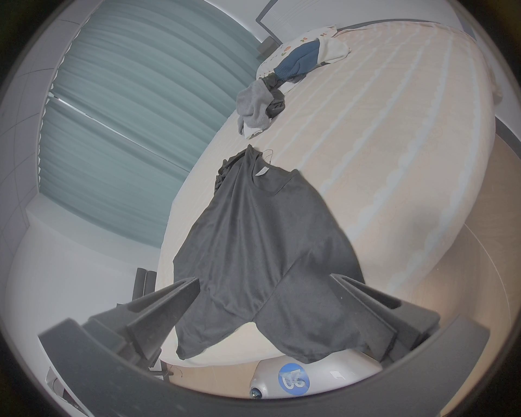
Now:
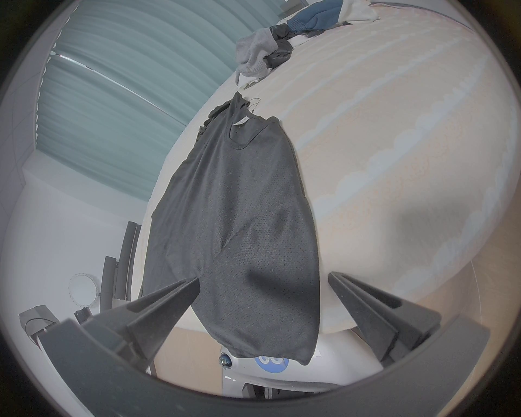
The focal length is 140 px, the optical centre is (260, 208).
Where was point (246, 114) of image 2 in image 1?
[264, 164]
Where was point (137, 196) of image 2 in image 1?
[145, 242]
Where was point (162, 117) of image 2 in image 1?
[164, 164]
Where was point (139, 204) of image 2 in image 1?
[148, 250]
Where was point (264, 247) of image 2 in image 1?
[320, 267]
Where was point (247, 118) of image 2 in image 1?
[267, 168]
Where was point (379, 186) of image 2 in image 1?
[383, 211]
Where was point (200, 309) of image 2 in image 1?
[271, 331]
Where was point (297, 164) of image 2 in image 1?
[326, 206]
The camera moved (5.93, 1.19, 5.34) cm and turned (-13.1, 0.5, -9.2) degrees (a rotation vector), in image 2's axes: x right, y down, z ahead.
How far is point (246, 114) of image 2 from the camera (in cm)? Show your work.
Same point in image 1: (264, 164)
Lens distortion: too large to triangulate
Depth by eye ≈ 24.5 cm
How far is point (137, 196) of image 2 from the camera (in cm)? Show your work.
Same point in image 1: (145, 242)
Lens distortion: too large to triangulate
Depth by eye ≈ 201.2 cm
